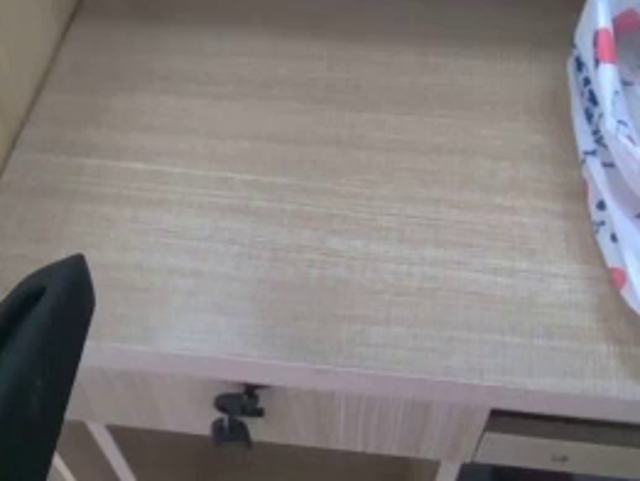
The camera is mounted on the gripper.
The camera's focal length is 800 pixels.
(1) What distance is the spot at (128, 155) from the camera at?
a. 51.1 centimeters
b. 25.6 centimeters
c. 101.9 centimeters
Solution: a
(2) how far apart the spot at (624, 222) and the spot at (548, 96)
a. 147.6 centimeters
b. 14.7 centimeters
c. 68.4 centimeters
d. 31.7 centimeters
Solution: b
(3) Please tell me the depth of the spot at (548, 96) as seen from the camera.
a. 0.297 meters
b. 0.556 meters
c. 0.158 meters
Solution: b
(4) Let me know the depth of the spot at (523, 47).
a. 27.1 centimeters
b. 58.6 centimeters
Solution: b
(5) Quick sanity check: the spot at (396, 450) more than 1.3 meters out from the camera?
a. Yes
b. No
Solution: b
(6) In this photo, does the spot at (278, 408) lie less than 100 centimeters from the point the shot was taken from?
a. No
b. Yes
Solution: b
